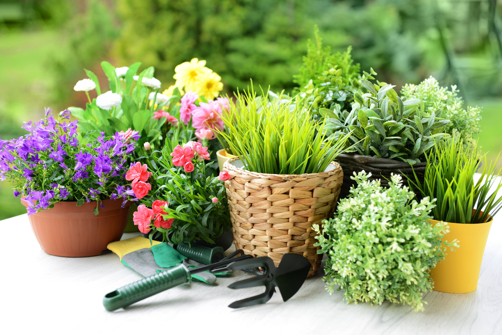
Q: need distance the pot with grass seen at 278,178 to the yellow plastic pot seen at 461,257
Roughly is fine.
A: 24 centimeters
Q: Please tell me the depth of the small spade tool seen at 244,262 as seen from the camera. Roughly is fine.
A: 64 centimeters
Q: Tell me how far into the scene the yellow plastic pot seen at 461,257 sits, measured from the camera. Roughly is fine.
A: 65 centimeters
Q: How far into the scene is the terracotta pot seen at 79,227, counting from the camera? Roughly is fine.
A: 74 centimeters
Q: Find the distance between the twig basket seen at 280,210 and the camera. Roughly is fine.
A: 66 centimeters
